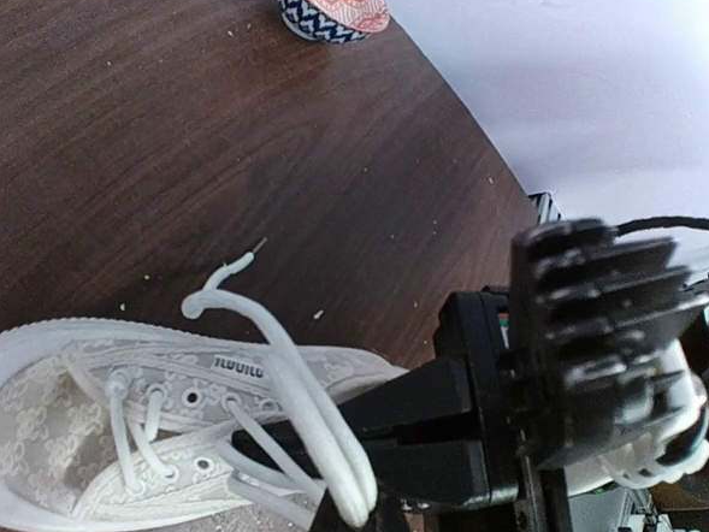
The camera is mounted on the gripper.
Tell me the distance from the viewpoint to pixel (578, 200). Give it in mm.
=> Roughly 570 millimetres from the viewpoint.
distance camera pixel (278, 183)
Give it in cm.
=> Around 27 centimetres.
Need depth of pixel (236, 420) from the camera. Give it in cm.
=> It's 15 centimetres away.
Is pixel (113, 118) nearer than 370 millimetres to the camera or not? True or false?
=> True
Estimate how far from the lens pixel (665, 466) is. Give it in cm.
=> Roughly 6 centimetres from the viewpoint.
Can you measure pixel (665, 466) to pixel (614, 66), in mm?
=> Roughly 529 millimetres.
